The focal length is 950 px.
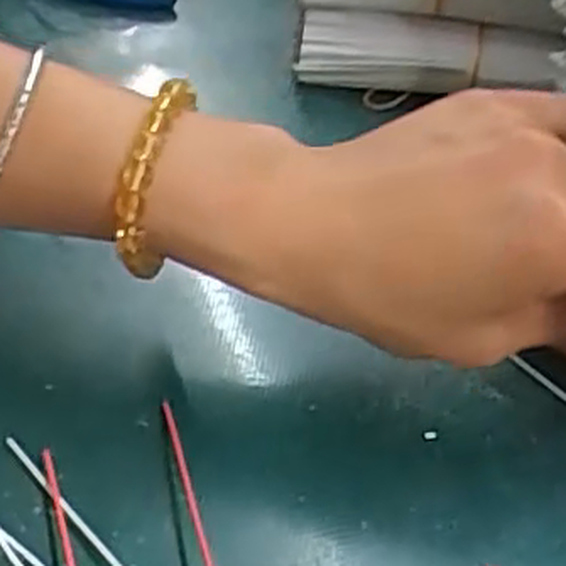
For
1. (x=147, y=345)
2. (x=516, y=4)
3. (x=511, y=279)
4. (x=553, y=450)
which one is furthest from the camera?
(x=516, y=4)

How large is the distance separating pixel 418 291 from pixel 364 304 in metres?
0.015

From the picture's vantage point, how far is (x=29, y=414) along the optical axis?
0.890 ft

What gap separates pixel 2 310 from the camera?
0.304 meters

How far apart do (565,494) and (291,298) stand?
9.4cm

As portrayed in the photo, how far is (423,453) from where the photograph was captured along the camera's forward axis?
272 millimetres

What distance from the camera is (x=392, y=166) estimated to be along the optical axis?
247 mm

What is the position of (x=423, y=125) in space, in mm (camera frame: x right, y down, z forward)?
(38, -43, 259)

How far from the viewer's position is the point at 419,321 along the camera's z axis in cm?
25.1

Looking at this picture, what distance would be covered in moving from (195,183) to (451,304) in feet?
0.243

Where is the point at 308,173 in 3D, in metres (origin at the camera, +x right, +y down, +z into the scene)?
(0.007, -0.029, 0.252)

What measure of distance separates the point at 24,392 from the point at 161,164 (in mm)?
84

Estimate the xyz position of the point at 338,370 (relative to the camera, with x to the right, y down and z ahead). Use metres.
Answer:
(0.018, 0.028, 0.300)

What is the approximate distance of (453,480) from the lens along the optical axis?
0.266 m

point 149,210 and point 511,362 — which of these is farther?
point 511,362

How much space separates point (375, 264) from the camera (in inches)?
9.73

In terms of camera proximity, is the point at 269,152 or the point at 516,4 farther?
the point at 516,4

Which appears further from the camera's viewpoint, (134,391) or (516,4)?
(516,4)

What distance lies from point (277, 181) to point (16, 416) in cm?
10.0

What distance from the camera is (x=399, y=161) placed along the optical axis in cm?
24.8

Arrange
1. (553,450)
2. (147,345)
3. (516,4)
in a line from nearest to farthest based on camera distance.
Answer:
(553,450) < (147,345) < (516,4)

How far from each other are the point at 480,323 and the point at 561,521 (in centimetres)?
5.9

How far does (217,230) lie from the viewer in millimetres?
248
